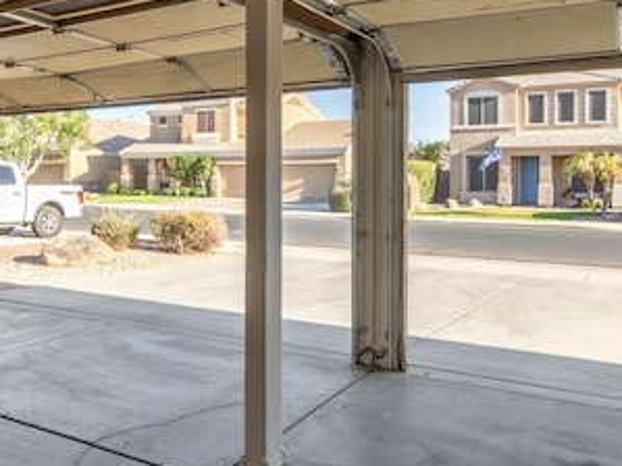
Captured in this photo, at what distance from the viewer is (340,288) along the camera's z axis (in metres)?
8.57

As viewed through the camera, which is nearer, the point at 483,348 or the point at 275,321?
the point at 275,321

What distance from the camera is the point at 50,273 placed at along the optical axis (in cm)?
931

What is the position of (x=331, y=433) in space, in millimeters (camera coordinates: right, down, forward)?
(107, 1141, 3708)

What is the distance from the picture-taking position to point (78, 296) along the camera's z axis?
298 inches

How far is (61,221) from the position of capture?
1338cm

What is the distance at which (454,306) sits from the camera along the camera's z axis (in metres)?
7.34

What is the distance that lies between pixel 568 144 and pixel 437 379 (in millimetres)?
17357

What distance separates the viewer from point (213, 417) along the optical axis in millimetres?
3901

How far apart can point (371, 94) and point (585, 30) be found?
1535mm

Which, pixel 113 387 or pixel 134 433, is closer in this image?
pixel 134 433

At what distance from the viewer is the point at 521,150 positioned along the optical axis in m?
21.0

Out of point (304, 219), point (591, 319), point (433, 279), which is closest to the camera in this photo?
point (591, 319)

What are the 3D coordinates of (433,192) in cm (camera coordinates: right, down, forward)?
(450, -158, 2353)

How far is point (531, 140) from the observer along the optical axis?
826 inches

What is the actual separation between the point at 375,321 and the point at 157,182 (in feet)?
78.7

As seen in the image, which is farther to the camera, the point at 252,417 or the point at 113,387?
the point at 113,387

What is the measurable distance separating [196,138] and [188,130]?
0.66 m

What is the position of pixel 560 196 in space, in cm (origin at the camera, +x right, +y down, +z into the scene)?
(819, -128, 2125)

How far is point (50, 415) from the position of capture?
3826 millimetres

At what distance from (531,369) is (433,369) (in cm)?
76

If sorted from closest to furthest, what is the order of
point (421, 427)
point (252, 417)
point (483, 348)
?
point (252, 417), point (421, 427), point (483, 348)

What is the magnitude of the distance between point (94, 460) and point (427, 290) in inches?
225
